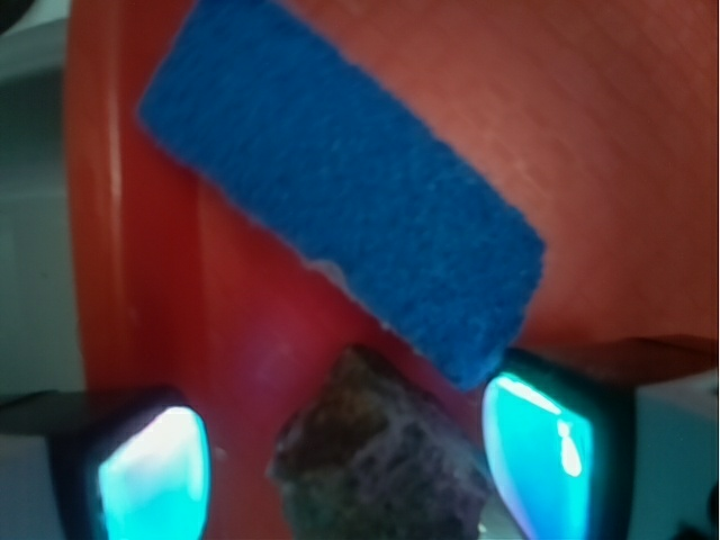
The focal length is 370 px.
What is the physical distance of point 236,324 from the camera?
0.236 feet

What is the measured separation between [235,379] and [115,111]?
0.052m

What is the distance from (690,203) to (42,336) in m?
0.157

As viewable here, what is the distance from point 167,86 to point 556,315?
84mm

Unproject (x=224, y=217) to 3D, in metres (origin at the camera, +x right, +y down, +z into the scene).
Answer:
(-0.022, -0.011, 0.070)

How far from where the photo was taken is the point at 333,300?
0.072 m

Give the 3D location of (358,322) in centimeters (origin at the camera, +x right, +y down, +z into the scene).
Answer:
(0.3, 0.9, 7.2)

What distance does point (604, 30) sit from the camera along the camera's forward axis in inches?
2.64

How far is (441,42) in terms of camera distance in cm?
6.7

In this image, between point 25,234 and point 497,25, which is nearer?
point 497,25

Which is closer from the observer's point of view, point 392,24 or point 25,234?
point 392,24

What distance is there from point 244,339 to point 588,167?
0.246ft

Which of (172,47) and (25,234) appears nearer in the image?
(172,47)

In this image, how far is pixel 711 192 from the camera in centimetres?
7.0

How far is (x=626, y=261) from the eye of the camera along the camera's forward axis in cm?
7.1

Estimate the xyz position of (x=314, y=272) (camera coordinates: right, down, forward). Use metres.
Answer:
(-0.005, 0.000, 0.071)

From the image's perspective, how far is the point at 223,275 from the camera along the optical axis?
0.234 ft

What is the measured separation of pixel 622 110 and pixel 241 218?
0.078 metres

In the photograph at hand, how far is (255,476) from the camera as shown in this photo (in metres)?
0.074

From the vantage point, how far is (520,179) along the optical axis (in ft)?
0.229

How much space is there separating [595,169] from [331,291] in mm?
57
